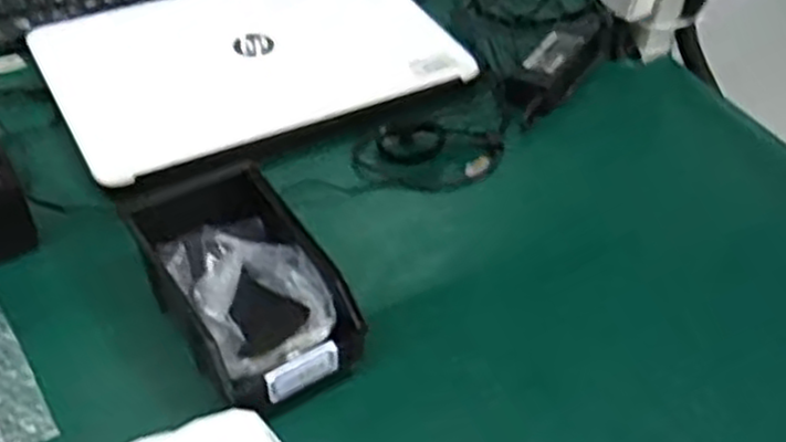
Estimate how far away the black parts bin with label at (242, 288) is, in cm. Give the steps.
Opposite edges: (195, 177), (305, 394)
Physical size ≈ 17.5 cm
Size in the image = √((305 - 195)² + (394 - 177)²) = 243 px
Focal length ≈ 820 px
Depth = focal length × physical size / size in the image = 820 × 17.5 / 243 = 59.1 cm
